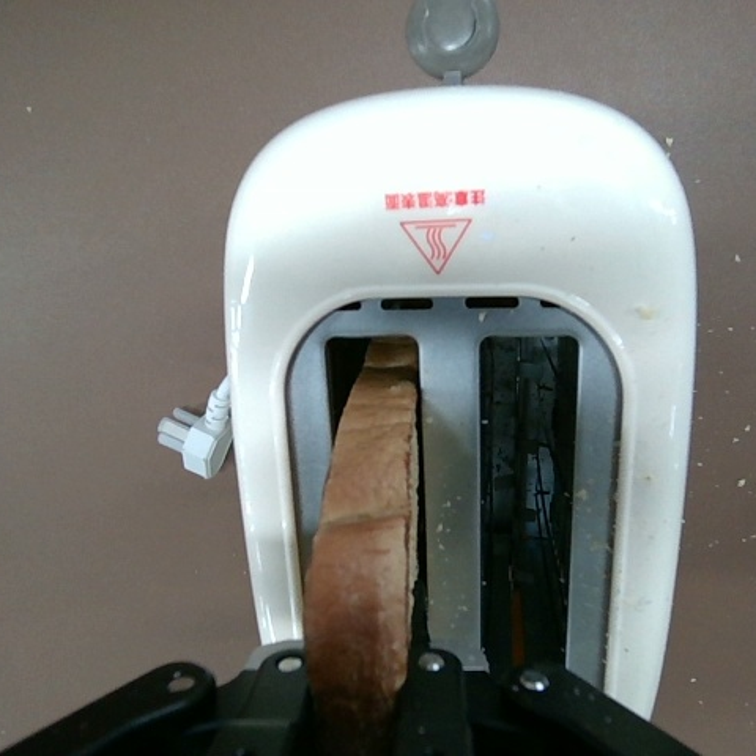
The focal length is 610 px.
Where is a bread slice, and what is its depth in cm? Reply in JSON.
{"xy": [364, 563], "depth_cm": 11.6}
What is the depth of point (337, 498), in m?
0.132
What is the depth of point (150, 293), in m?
0.333
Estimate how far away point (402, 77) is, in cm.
28.9
